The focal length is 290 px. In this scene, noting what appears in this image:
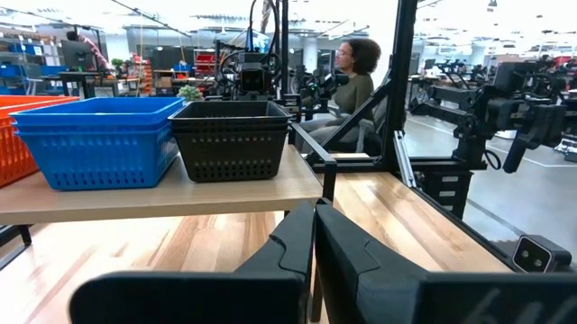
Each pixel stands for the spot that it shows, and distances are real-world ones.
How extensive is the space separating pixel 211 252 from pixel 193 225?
91mm

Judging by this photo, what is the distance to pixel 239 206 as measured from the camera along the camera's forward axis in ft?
0.858

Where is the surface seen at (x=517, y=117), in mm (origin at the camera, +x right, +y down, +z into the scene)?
(509, -106, 646)

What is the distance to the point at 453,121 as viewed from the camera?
0.822 m

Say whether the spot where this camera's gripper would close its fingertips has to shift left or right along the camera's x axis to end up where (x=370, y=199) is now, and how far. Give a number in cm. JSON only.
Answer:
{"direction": "right", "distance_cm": 15.7}

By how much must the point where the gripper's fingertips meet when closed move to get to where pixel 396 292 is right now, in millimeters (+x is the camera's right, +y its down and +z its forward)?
(6, 0, -66)

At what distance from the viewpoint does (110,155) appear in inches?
10.28

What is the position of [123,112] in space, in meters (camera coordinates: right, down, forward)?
(-0.216, -0.068, 0.376)

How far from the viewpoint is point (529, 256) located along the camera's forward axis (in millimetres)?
424

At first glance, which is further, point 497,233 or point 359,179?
point 497,233

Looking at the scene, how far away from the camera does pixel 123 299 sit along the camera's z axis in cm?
3.3

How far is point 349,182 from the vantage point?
0.709 meters

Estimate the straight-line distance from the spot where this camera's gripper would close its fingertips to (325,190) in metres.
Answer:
0.163

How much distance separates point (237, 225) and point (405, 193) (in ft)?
1.230

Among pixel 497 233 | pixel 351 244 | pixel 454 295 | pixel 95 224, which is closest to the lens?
pixel 454 295

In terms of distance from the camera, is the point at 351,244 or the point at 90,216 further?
the point at 90,216

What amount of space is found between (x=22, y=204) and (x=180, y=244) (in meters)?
0.224

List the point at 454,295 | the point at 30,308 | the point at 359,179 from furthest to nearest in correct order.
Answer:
1. the point at 359,179
2. the point at 30,308
3. the point at 454,295

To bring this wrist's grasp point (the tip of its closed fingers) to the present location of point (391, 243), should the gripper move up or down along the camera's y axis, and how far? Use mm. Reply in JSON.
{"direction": "down", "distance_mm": 105}

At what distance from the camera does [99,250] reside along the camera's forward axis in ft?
1.396

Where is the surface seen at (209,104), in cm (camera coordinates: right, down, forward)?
(-10.9, -8.1, 39.3)

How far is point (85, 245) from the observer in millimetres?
437

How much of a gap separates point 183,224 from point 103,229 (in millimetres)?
128

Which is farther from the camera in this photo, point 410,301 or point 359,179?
point 359,179

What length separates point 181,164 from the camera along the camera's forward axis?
1.154 ft

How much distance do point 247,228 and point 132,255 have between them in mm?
176

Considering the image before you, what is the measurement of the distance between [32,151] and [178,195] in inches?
5.06
